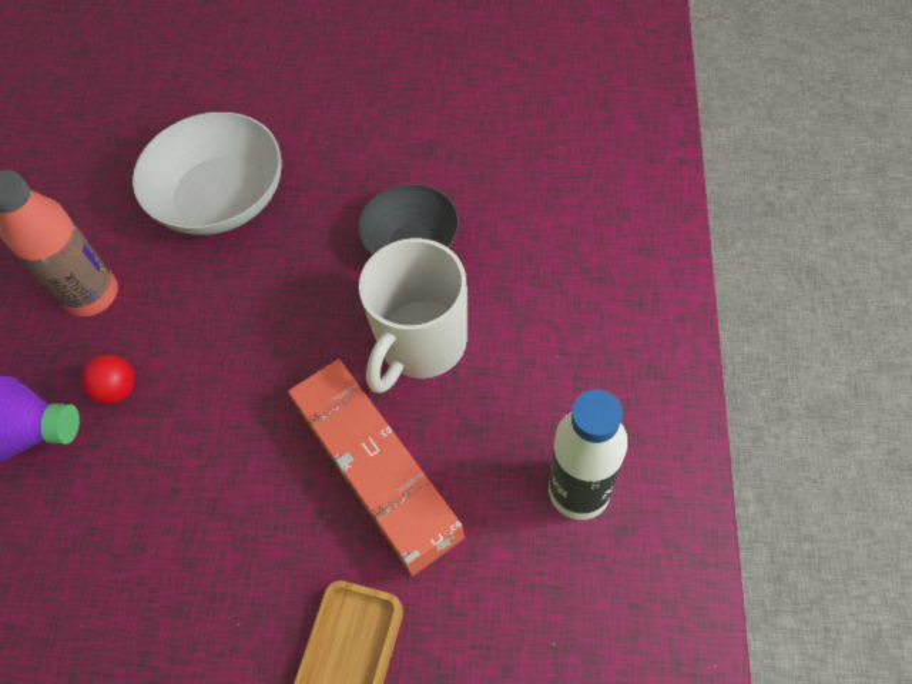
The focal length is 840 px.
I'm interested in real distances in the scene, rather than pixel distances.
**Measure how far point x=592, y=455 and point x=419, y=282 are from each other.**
24 centimetres

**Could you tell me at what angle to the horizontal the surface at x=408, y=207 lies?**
43 deg

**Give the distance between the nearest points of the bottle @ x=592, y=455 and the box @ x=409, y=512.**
7 centimetres

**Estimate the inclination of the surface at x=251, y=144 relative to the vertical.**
41 deg

